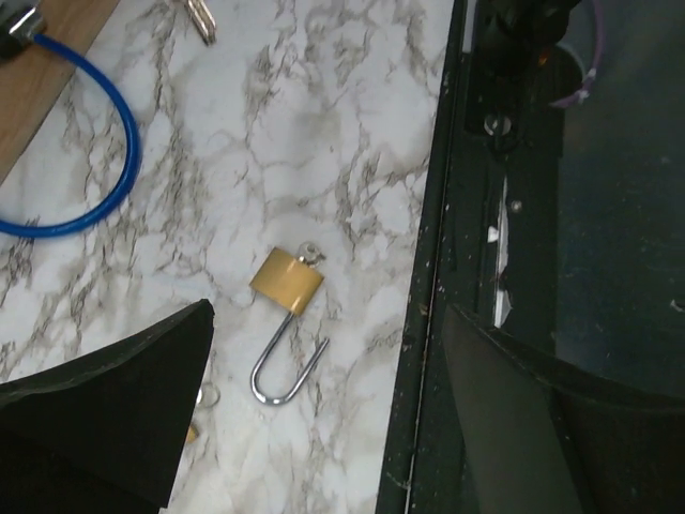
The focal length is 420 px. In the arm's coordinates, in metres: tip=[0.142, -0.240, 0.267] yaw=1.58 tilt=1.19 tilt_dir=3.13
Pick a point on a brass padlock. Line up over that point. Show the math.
Brass padlock: at (286, 278)
Going straight down, the gripper lands at: (322, 367)
Offset right in the picture ≈ -0.035 m
Offset up in the picture ≈ 0.078 m
Picture right, in the arm's axes = (cos(yaw), sin(yaw)) = (cos(1.58), sin(1.58)) = (-0.009, 1.000)
Picture up, in the arm's axes = (-sin(yaw), cos(yaw)) = (-1.000, -0.009)
Move = offset right · picture right + offset up · picture up = -0.035 · (-0.009, 1.000) + 0.078 · (-1.000, -0.009) = (-0.078, -0.036) m
Target = tip + move = (0.142, -0.240) + (-0.078, -0.036) = (0.064, -0.276) m
Distance to move = √((-0.078)² + (-0.036)²) = 0.086 m
Lined up already (within 0.02 m)? 0.086 ≥ 0.02, so no
